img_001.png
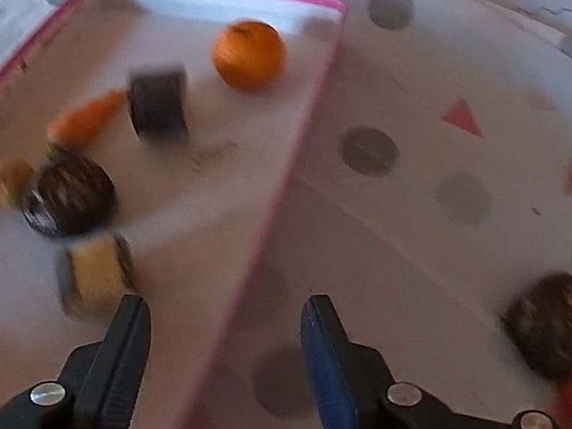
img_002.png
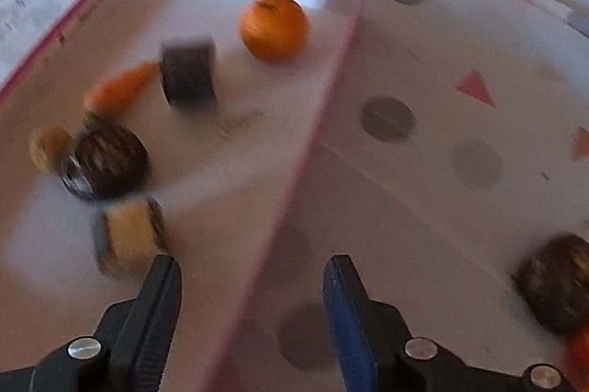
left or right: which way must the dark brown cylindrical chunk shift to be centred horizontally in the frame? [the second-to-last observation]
right
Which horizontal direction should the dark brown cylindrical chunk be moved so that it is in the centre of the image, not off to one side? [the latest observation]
right
